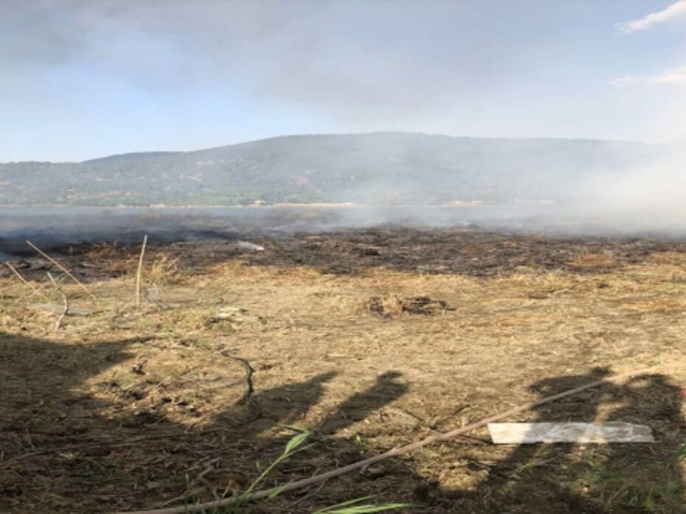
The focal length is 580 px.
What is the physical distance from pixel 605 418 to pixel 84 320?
5675mm

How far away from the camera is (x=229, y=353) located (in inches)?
221

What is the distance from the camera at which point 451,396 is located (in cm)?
435

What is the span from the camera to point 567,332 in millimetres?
6198

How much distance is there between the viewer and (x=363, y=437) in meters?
3.61

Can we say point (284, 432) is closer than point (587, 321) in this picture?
Yes

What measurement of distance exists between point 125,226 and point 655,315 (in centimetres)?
2356

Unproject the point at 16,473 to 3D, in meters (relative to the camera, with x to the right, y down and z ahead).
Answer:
(-1.63, 1.09, 2.95)

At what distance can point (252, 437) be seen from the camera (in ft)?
11.9

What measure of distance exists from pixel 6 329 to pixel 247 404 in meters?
3.78

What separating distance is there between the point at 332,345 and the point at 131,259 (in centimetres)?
842

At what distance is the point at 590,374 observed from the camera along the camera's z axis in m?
4.80

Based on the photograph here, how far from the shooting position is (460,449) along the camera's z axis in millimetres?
3415

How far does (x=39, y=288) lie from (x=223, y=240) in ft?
30.2

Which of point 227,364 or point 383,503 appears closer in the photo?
point 383,503

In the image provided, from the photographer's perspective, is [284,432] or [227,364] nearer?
[284,432]

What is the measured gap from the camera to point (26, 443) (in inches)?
135

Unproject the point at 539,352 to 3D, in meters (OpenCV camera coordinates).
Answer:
(1.90, 0.92, 5.51)

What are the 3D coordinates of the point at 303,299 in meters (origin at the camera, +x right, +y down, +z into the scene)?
(-0.57, 0.61, 8.42)

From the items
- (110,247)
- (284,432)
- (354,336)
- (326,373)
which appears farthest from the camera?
(110,247)

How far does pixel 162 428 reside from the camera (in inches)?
150

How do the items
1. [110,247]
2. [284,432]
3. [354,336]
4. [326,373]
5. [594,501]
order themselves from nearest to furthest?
[594,501] → [284,432] → [326,373] → [354,336] → [110,247]

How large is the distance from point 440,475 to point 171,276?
7.90 metres
